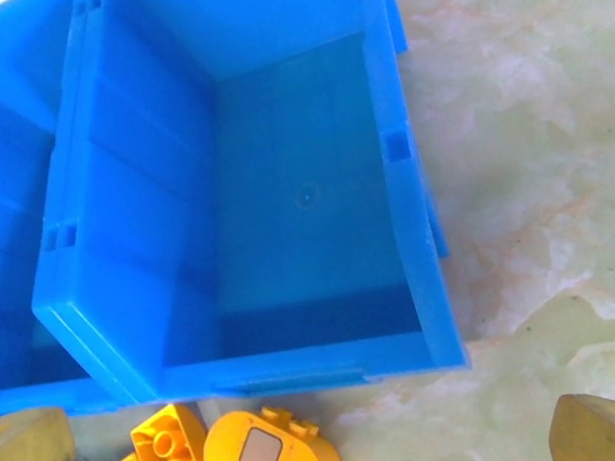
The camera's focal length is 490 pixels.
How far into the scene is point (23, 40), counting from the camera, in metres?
approximately 0.308 metres
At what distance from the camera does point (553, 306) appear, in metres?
approximately 0.230 metres
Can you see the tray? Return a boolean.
true
